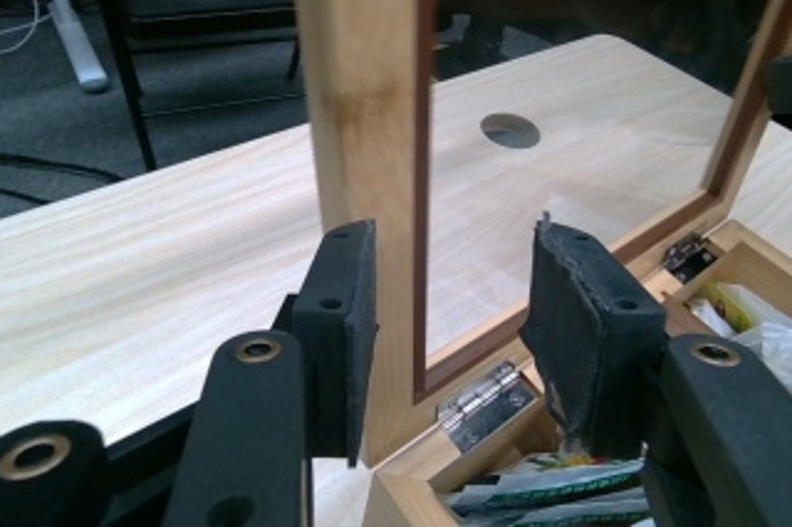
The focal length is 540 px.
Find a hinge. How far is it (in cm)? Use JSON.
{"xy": [496, 397], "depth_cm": 19.2}
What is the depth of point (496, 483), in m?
0.16
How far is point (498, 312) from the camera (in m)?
0.19
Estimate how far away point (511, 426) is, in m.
0.19
